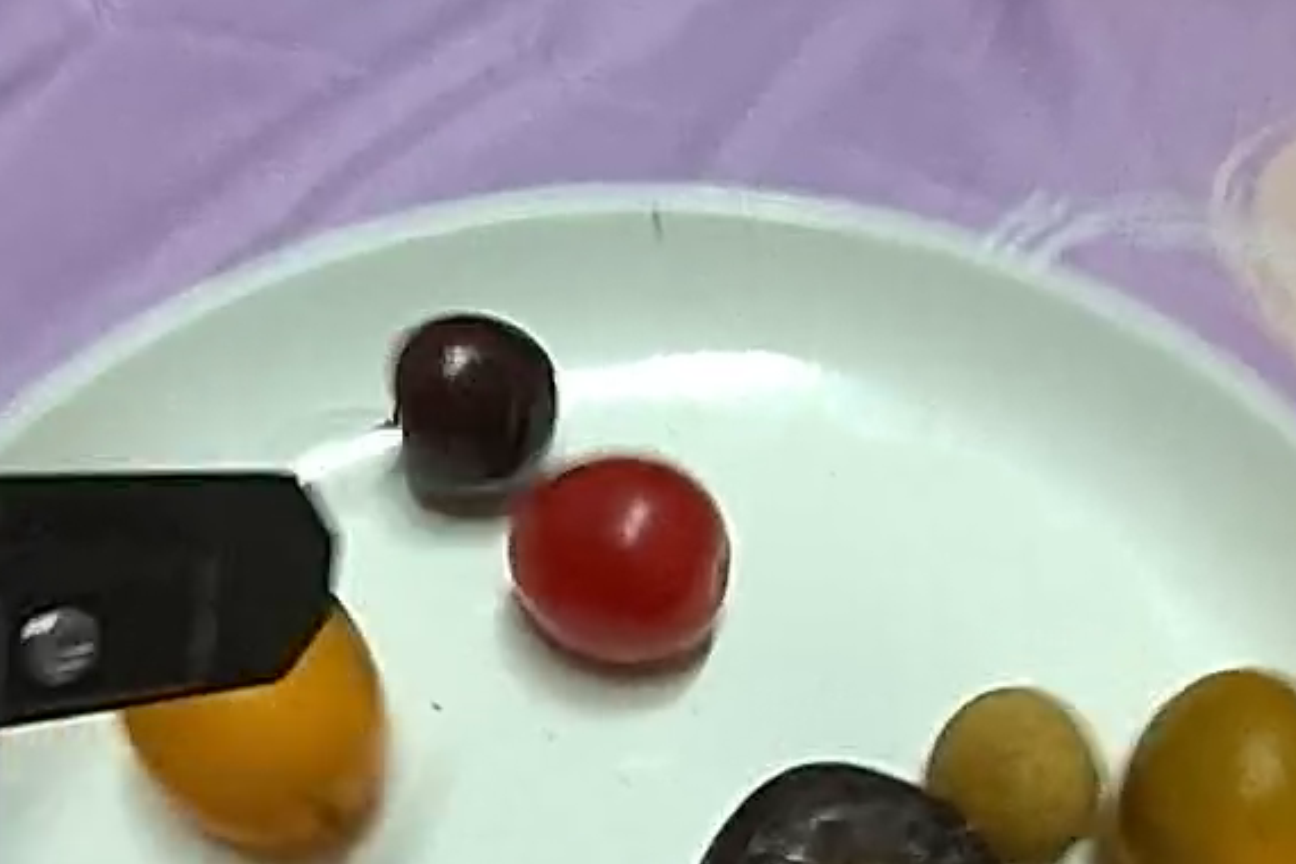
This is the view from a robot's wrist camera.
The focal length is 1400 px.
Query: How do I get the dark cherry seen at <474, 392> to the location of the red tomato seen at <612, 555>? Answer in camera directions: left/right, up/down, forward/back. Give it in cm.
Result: 2.0 cm to the right / 2.6 cm down / 1.7 cm back.
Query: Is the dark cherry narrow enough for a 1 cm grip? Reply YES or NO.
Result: NO.
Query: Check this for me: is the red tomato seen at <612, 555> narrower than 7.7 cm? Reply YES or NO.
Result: YES.
